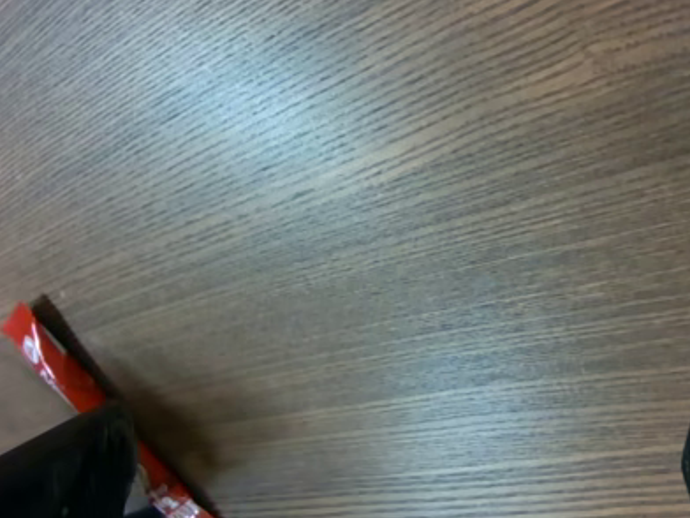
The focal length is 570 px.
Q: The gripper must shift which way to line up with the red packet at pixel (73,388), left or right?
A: Left.
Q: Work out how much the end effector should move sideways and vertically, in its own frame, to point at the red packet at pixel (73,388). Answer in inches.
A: Left: 6.8 inches, then down: 5.0 inches.
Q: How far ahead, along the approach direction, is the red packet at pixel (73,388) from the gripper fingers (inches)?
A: 6.1 inches.
